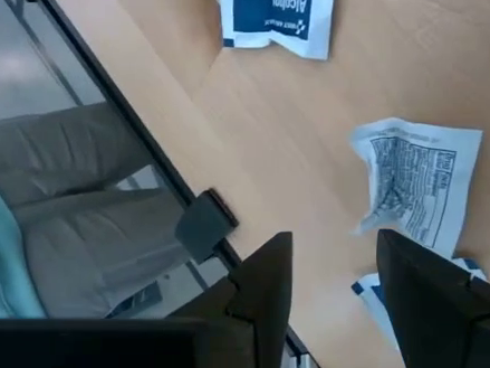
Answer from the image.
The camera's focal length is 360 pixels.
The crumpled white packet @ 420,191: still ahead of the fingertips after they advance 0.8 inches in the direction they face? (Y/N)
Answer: N
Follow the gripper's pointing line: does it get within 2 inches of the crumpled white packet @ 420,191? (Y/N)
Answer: Y
